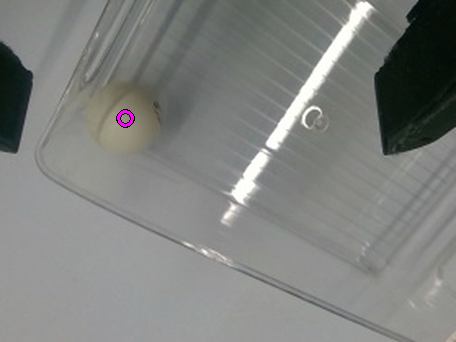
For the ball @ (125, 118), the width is 3.7 centimeters.
